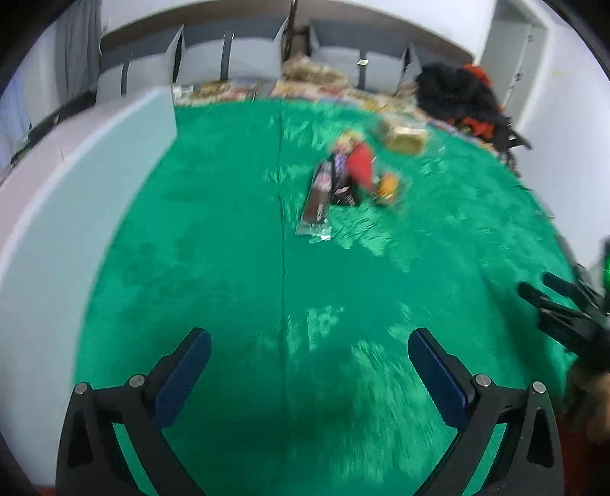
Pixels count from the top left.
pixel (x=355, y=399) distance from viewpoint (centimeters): 13.9
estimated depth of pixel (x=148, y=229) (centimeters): 20.0
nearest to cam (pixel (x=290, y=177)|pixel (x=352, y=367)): pixel (x=352, y=367)
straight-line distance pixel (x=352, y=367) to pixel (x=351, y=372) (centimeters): 0.4
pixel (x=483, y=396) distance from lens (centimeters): 5.1
